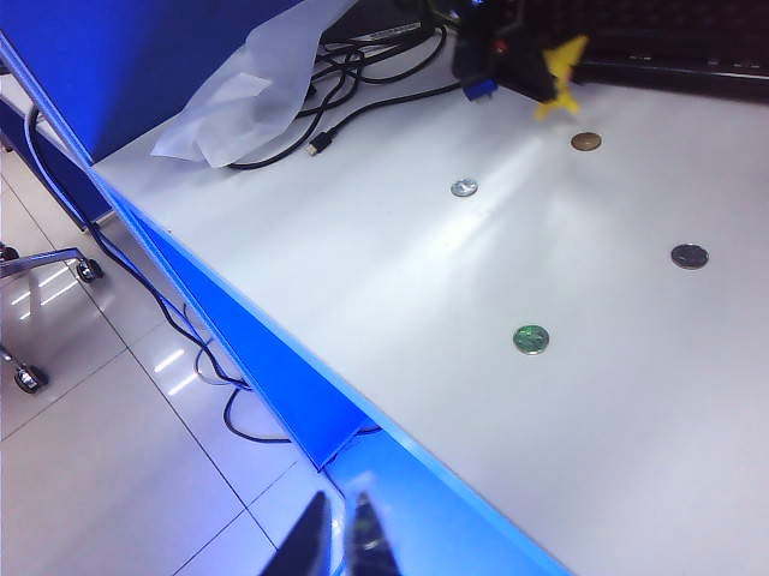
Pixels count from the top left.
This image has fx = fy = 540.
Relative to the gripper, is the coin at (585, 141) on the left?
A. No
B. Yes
A
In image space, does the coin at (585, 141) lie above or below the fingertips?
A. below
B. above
B
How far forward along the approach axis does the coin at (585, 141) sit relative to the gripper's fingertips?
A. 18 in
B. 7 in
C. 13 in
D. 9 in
C
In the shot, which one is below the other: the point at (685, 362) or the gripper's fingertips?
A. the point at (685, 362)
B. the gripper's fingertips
B
